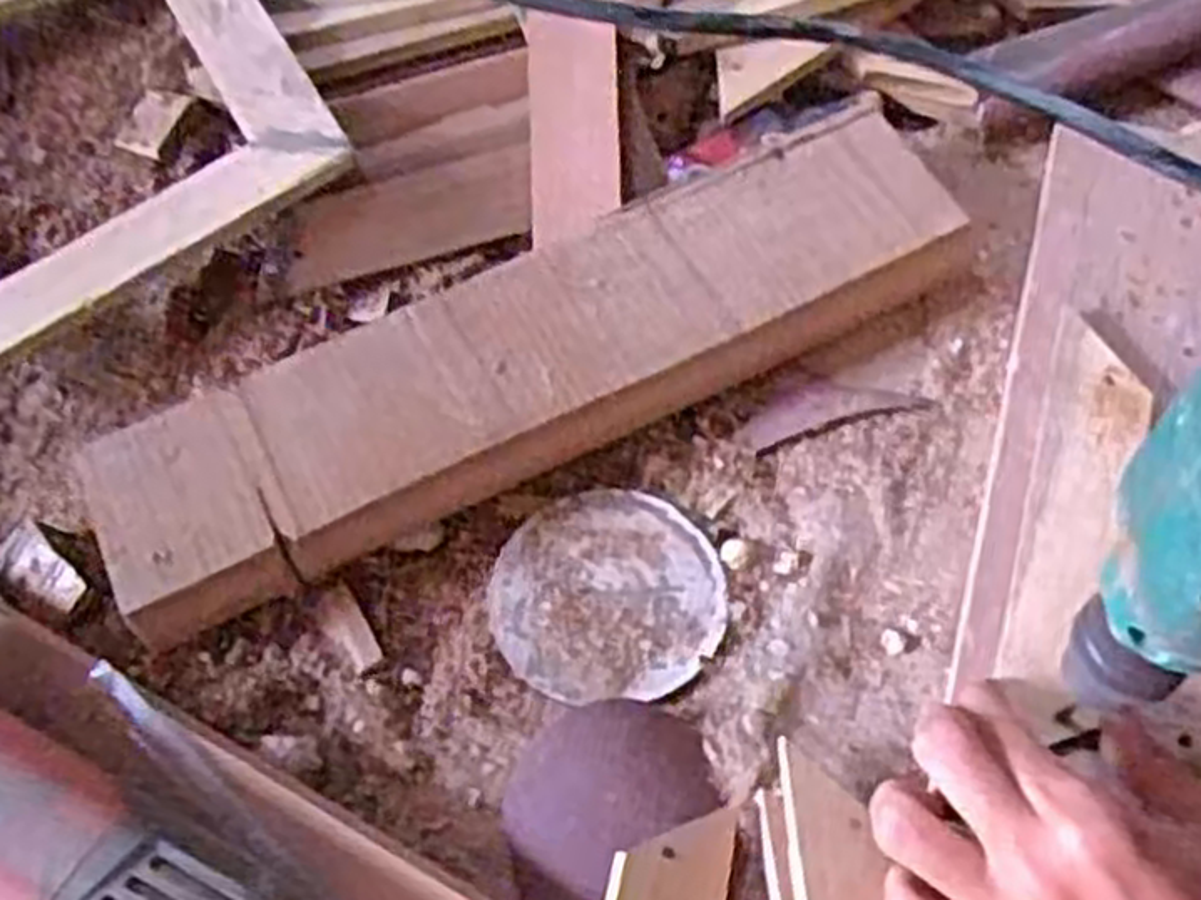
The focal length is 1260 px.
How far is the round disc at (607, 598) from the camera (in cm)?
45.4
